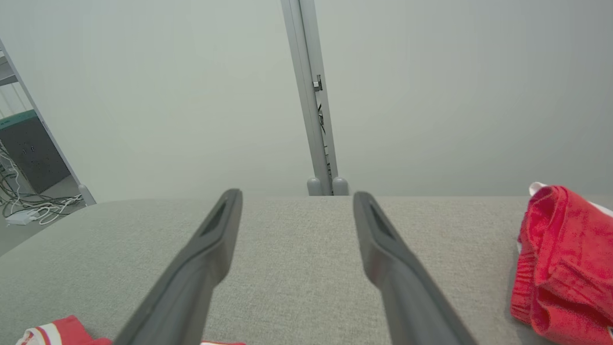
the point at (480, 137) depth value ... 0.618m
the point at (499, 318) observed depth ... 0.219m
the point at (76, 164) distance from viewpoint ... 1.123m
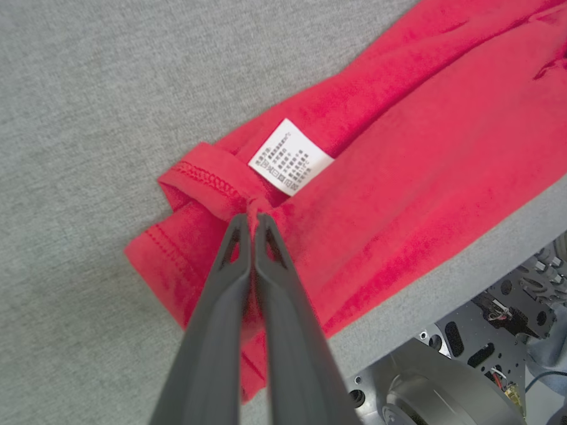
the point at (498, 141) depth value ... 0.182m
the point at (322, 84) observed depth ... 0.148m
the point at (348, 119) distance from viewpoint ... 0.153m
